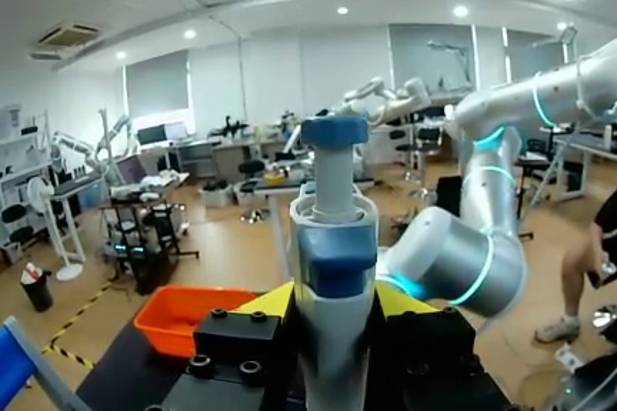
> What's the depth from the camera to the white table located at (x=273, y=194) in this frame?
69.1 inches.
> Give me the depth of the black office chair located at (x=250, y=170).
134.0 inches.
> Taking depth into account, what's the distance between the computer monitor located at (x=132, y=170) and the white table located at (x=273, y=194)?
48.3 inches.
